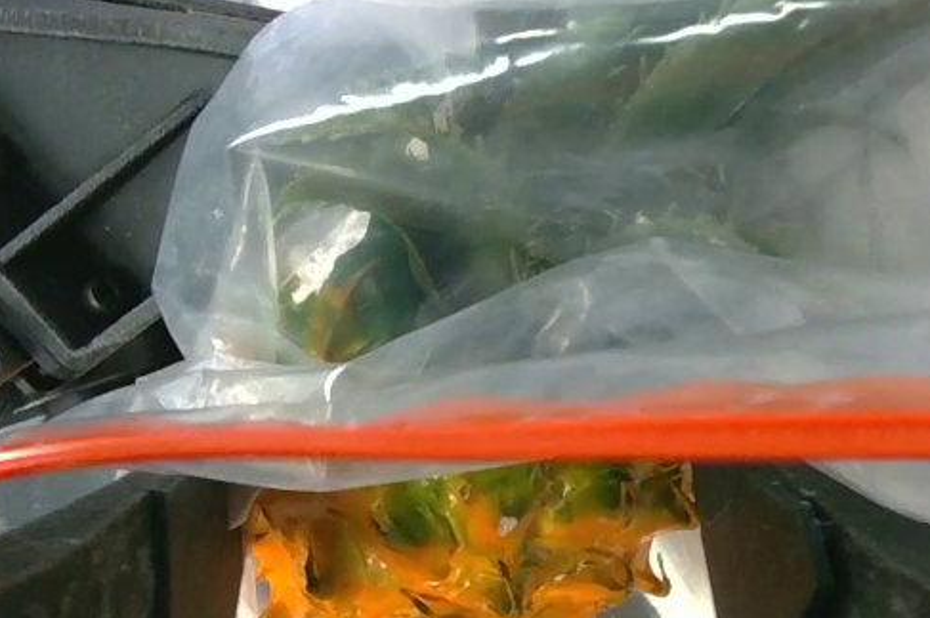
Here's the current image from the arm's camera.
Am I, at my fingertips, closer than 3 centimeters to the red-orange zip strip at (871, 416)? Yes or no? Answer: no
